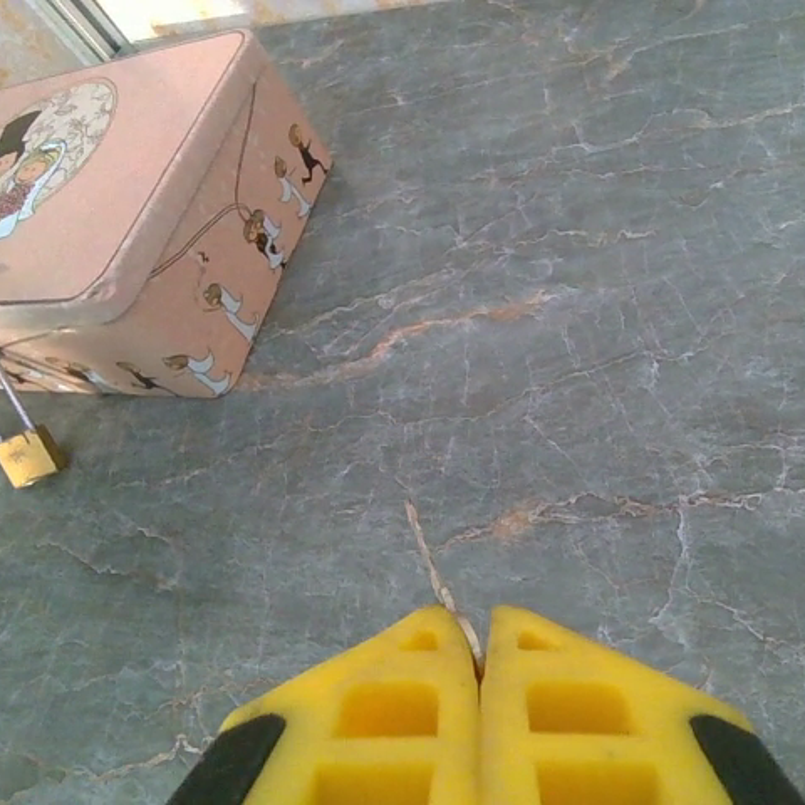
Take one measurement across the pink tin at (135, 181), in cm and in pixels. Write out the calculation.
True size: about 19.0 cm
Opposite edges: (135, 56), (135, 393)
Size in the image = 393 - 56 = 337 px
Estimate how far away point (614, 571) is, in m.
0.225
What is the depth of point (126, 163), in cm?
30.9
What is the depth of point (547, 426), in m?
0.261
